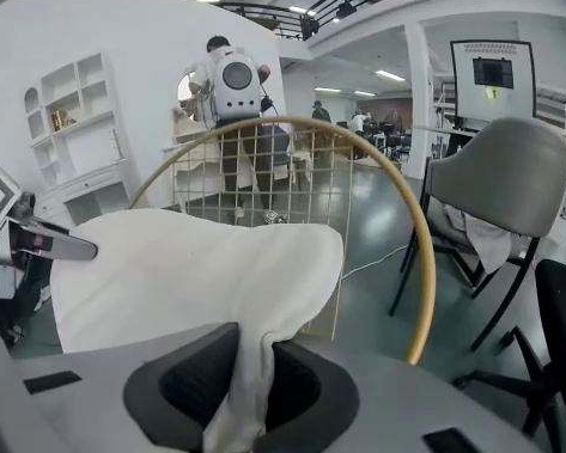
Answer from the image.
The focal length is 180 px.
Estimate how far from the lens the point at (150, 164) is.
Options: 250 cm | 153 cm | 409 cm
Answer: 153 cm
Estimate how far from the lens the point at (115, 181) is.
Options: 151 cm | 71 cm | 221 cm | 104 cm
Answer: 104 cm
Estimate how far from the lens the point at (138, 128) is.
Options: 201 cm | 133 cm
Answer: 133 cm
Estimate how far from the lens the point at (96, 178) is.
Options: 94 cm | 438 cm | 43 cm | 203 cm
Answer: 94 cm
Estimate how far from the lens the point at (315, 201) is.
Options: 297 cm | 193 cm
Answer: 193 cm
